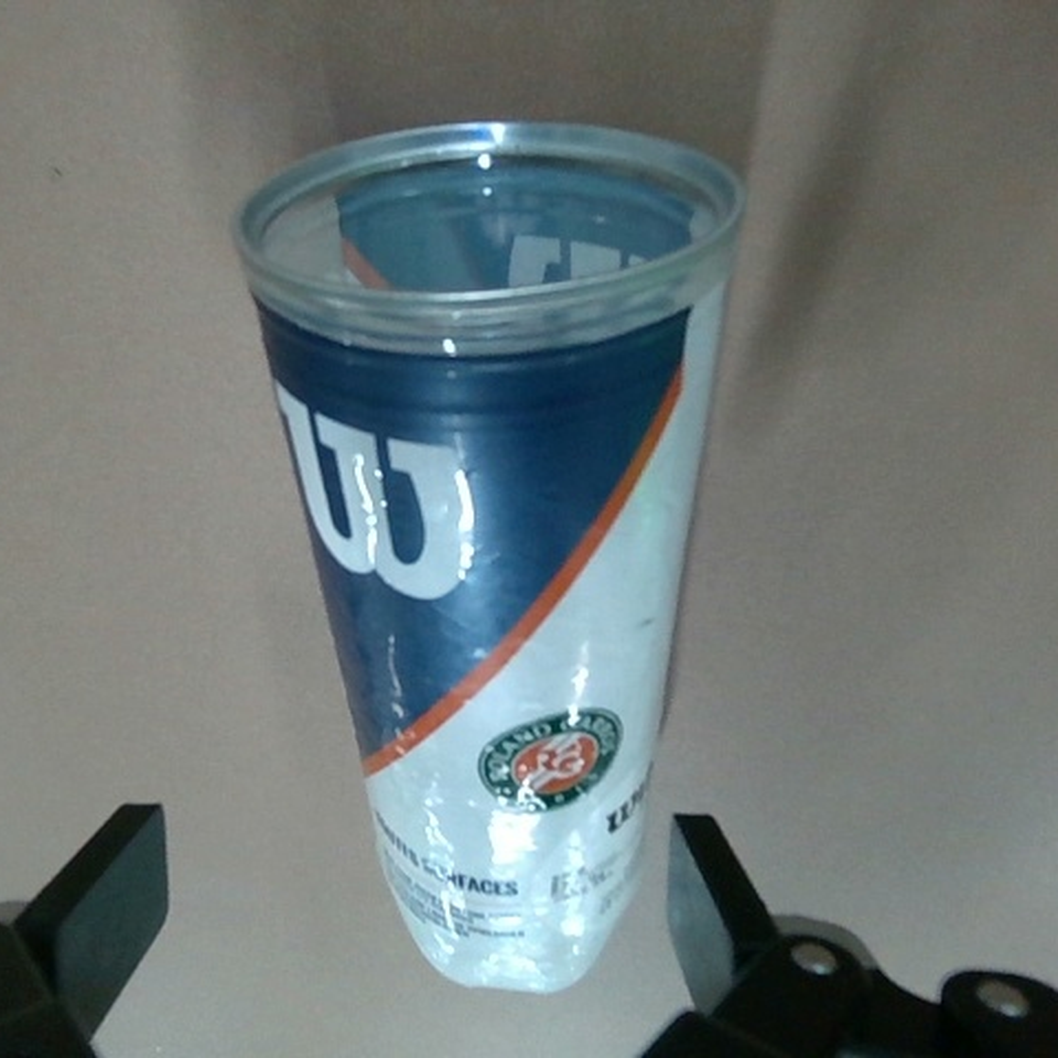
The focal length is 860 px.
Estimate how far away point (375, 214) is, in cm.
15.4
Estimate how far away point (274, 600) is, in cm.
24.0
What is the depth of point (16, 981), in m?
0.092
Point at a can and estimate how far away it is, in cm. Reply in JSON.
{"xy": [492, 296], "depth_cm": 10.3}
